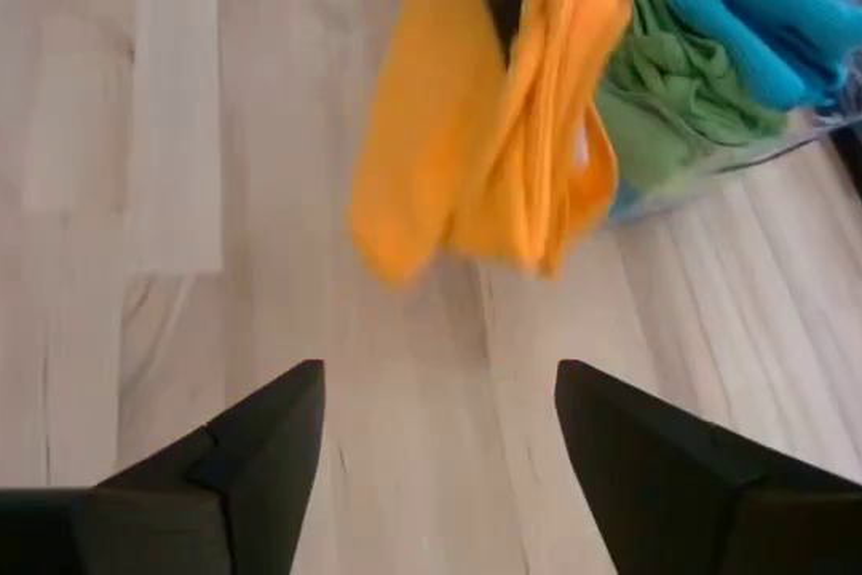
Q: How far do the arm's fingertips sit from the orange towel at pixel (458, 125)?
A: Around 4.0 inches, I'd say.
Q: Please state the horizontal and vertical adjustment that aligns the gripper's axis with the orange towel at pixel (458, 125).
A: You'd move 0.4 inches to the right and 1.8 inches up.
